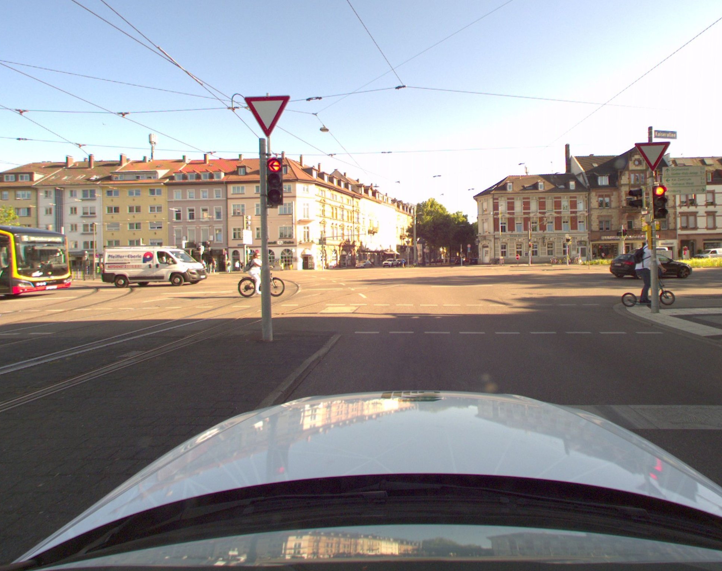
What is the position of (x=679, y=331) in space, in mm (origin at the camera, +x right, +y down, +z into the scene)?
(6213, 908, 6392)

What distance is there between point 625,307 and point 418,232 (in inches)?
2328

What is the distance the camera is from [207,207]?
61.1m

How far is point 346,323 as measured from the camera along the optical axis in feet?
26.6

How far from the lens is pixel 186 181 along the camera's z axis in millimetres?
61115

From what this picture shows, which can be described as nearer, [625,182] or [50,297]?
[50,297]

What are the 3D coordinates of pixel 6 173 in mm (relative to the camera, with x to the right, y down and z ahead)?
(-60823, -19591, 69613)

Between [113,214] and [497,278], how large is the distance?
213 ft

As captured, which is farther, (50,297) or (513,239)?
(513,239)

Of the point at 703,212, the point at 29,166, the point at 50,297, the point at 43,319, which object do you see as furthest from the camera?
the point at 29,166

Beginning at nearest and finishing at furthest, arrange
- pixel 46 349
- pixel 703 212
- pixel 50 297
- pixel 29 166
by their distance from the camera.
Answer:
pixel 46 349, pixel 50 297, pixel 703 212, pixel 29 166

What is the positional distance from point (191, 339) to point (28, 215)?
78441 mm

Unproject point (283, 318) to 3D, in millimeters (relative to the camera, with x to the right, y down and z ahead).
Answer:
(-1756, 739, 8925)

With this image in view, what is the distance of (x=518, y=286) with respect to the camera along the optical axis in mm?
15542

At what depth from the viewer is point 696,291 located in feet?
39.2

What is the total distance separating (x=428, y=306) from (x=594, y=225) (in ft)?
182

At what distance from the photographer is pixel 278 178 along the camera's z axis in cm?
640

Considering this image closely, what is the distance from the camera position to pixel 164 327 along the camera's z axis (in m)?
8.34

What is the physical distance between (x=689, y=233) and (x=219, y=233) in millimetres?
75042

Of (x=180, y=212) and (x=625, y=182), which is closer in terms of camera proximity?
(x=625, y=182)

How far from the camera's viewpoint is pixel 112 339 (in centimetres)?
732

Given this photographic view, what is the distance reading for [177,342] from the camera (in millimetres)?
6773

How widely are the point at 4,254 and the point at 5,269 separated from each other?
2.08 feet
